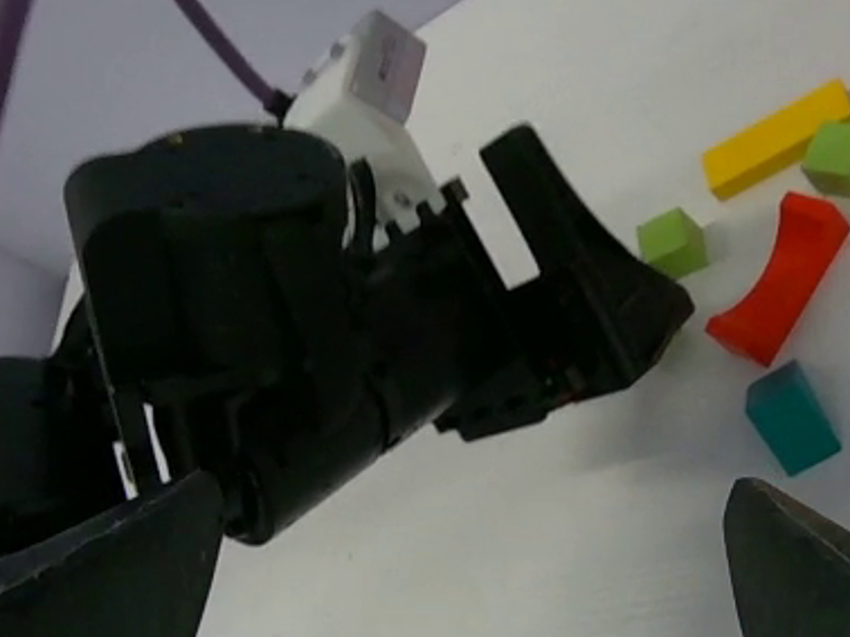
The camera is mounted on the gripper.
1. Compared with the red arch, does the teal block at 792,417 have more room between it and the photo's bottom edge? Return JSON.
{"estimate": "no"}
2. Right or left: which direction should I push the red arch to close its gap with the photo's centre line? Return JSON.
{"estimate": "left"}
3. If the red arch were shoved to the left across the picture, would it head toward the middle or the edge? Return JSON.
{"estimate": "the middle"}
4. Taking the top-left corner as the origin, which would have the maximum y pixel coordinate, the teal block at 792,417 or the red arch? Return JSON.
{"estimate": "the teal block"}
